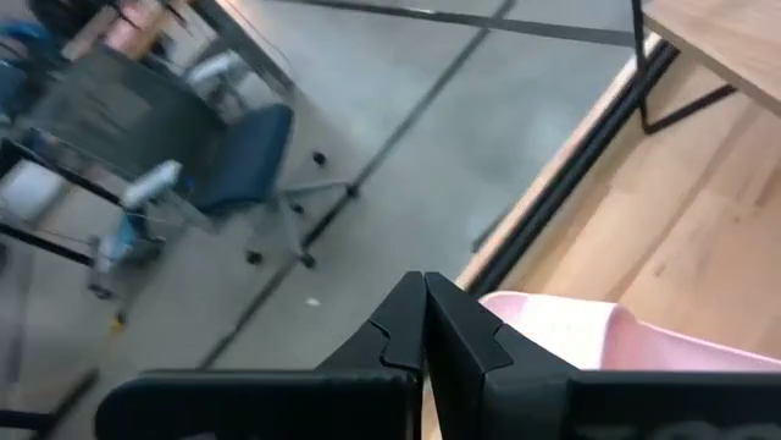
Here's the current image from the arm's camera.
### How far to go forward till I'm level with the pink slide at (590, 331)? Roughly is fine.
About 15 cm.

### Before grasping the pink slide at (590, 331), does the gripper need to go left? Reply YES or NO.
NO.

